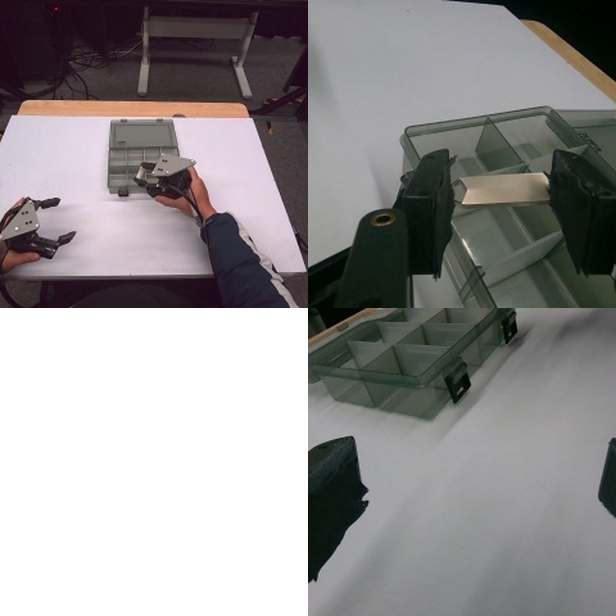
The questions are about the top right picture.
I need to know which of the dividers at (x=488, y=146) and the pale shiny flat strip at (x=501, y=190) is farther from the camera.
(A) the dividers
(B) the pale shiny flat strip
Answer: (A) the dividers
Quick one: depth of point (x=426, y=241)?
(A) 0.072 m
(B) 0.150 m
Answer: (A) 0.072 m
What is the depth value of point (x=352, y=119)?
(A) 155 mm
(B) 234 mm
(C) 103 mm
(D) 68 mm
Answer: (B) 234 mm
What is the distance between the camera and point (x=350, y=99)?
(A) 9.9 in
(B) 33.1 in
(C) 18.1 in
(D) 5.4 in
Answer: (A) 9.9 in
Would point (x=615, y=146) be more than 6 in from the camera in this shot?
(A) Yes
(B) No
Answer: (A) Yes
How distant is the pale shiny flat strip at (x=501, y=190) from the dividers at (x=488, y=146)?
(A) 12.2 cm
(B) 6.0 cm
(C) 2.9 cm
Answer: (A) 12.2 cm
